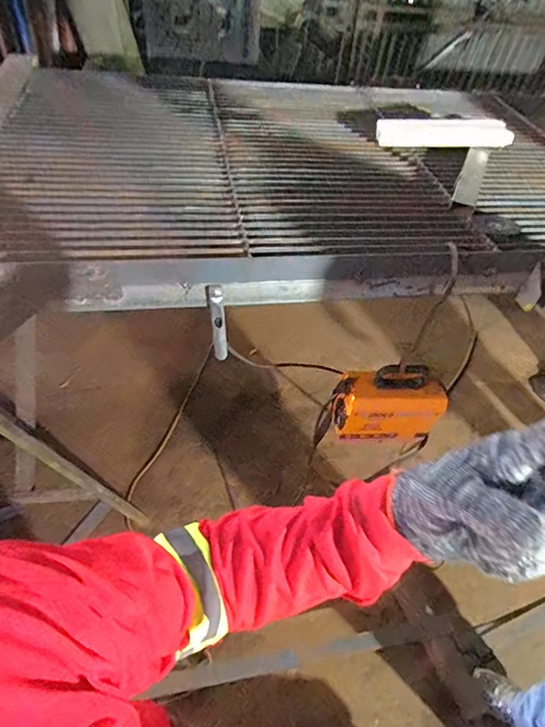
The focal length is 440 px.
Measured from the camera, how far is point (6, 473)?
128.7cm

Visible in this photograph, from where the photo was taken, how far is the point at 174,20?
2.289 m

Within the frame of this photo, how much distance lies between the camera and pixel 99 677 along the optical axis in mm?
234

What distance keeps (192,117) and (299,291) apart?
65.1cm

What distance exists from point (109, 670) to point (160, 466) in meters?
1.535

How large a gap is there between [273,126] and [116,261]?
0.629 meters

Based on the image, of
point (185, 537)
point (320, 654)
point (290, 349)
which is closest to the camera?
point (185, 537)

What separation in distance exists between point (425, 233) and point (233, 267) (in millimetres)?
388

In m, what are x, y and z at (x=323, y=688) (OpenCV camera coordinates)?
(0.148, 0.931, 1.215)

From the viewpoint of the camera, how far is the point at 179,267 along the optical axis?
78.5 cm

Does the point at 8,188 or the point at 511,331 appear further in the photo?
the point at 511,331

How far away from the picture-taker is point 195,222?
829 millimetres

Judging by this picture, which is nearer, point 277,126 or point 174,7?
point 277,126

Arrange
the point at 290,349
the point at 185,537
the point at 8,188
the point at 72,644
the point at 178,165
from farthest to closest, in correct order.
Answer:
the point at 290,349
the point at 178,165
the point at 8,188
the point at 185,537
the point at 72,644

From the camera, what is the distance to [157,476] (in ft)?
5.630

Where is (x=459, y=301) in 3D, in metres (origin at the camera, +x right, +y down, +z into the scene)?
(0.983, -0.321, 2.312)

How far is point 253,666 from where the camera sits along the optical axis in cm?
123.9

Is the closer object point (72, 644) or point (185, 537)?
point (72, 644)

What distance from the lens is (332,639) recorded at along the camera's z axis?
50.12 inches

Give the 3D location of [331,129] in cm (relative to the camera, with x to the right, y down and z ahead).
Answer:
(15.5, -60.7, 118.5)

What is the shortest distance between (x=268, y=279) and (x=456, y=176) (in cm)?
56.5

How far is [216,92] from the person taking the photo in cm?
126.4

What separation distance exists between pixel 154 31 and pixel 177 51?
15.2 centimetres
